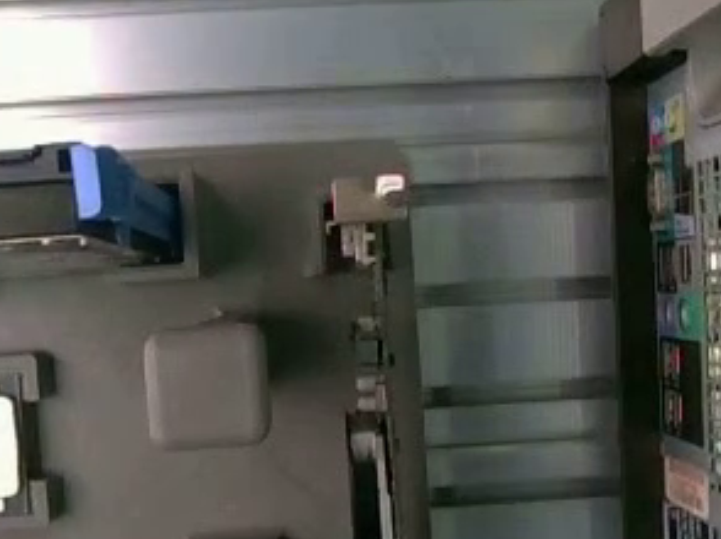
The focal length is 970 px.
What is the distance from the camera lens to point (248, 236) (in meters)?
0.373

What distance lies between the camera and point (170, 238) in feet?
1.083

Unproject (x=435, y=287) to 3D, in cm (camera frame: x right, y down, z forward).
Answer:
(2.9, 0.7, 38.3)

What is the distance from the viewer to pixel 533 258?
1.261ft

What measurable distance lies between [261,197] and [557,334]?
129 mm

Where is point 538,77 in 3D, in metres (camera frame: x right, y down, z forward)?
(0.070, -0.075, 0.385)

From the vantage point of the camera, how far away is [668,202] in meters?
0.356

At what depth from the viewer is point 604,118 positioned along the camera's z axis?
38.6 centimetres

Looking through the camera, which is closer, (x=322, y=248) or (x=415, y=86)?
(x=322, y=248)

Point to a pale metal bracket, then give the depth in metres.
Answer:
[366, 197], 0.254 metres

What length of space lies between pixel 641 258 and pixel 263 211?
0.145m

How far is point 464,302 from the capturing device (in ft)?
1.256

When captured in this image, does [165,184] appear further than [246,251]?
No

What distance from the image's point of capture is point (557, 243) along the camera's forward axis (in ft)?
1.263

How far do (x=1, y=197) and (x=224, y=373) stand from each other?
66mm

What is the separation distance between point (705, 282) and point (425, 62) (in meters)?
0.136

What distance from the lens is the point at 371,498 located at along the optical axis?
297 mm

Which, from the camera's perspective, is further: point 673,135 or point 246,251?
point 246,251
